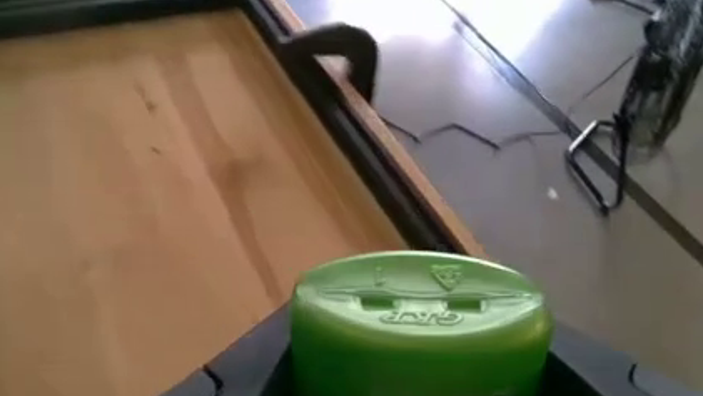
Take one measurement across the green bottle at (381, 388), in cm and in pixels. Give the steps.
Actual size ≈ 3.4 cm
Endpoints: (296, 388), (535, 388)
Apparent size = 535 - 296 = 239 px
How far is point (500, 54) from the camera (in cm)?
216.8
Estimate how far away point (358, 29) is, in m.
0.430
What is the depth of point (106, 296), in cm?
29.3
